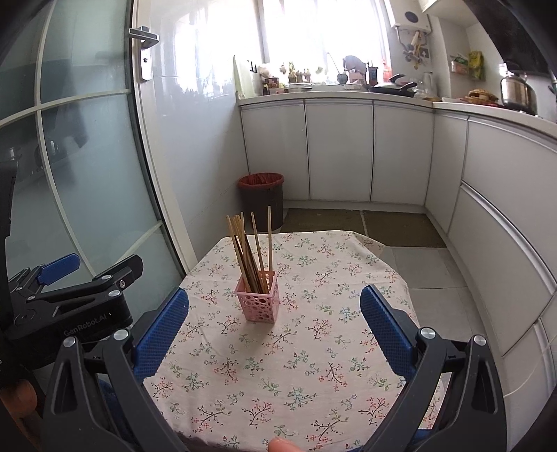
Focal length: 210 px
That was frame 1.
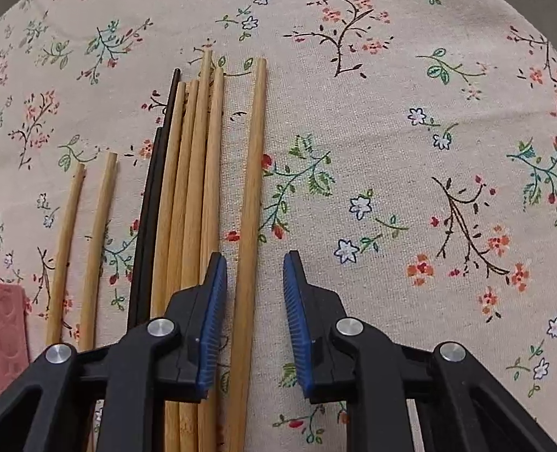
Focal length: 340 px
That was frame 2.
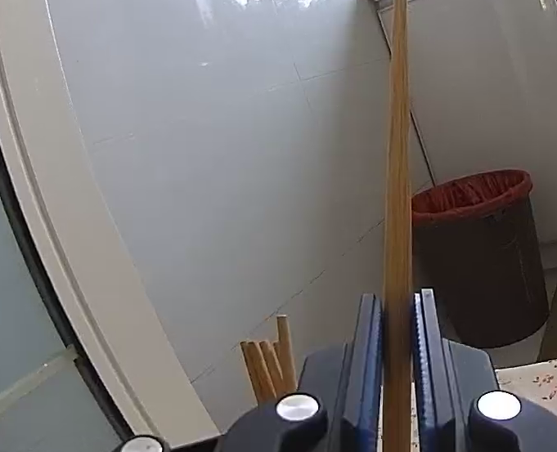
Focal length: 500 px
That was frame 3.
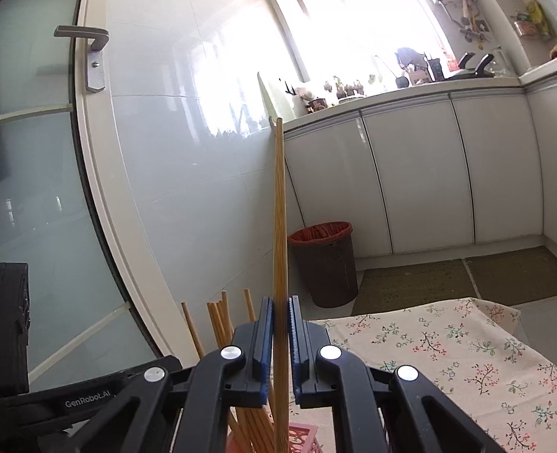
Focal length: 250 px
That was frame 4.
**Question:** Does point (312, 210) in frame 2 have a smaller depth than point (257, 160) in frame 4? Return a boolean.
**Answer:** true

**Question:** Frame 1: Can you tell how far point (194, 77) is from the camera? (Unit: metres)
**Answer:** 0.709 m

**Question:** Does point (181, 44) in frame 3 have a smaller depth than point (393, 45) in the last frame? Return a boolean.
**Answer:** true

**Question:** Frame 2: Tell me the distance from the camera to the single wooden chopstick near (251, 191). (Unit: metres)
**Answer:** 0.135 m

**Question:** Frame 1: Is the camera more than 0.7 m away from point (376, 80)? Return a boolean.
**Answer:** true

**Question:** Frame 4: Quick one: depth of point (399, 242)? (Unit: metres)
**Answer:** 1.010 m

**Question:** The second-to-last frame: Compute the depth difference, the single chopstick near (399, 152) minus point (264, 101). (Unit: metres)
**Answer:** -0.624 m

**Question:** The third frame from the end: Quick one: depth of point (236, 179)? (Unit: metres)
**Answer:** 0.140 m

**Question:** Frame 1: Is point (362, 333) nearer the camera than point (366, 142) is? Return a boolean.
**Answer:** true

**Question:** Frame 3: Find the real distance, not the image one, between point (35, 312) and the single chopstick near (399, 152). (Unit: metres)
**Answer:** 0.345 m

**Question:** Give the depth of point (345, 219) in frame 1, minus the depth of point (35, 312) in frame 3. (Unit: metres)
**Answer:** 0.922 m

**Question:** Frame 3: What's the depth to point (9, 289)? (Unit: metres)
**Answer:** 0.357 m

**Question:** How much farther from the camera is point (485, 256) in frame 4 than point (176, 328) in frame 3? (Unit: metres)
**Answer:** 0.239 m

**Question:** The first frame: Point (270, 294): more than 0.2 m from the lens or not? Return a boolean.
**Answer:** true

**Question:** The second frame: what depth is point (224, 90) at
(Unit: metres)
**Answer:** 0.148 m

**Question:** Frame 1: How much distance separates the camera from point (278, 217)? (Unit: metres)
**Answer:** 1.270 m

